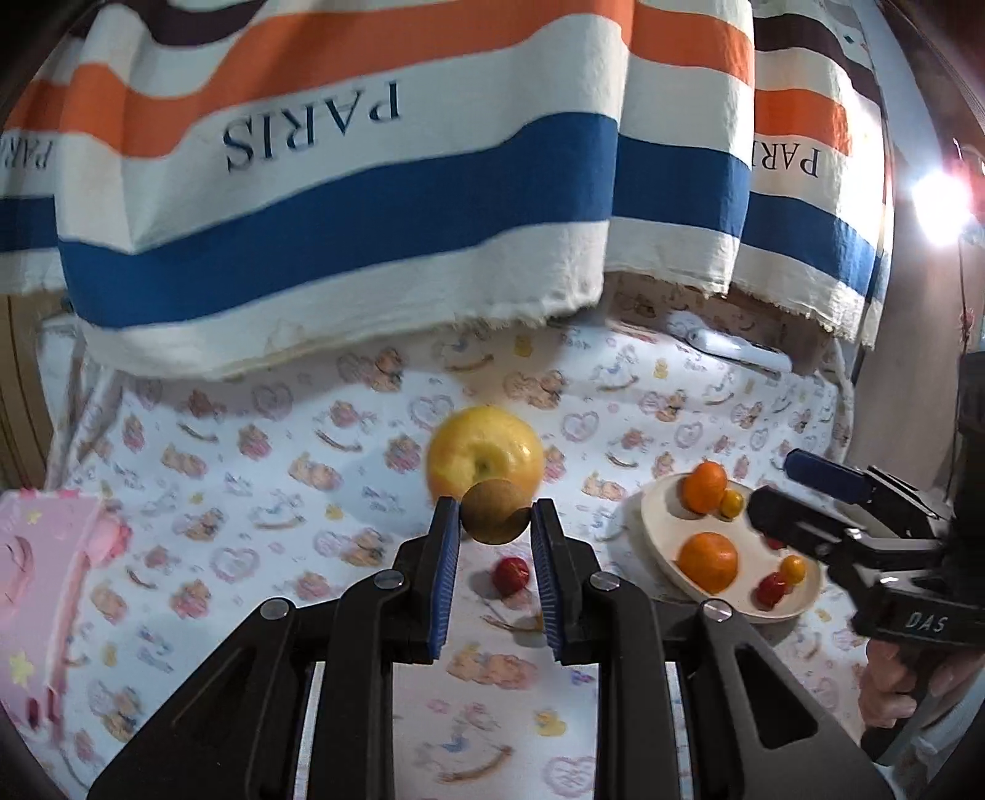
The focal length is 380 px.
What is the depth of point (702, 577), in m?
0.213
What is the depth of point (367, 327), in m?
0.223
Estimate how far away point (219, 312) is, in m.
0.193
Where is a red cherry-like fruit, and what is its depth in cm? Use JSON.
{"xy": [511, 573], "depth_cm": 22.3}
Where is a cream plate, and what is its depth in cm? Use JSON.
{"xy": [668, 523], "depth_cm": 30.6}
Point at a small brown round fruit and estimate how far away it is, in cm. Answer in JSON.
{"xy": [494, 515], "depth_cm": 12.0}
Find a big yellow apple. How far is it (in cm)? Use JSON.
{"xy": [480, 442], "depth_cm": 25.8}
